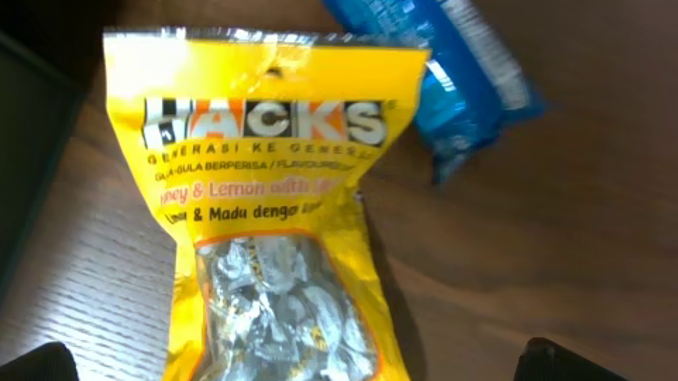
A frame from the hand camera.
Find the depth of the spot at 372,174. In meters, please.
0.21 meters
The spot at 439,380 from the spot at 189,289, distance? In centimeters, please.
12 centimeters
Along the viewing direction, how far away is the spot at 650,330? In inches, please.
9 inches
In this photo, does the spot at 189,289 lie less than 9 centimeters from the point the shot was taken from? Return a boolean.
false
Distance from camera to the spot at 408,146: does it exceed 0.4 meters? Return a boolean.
false
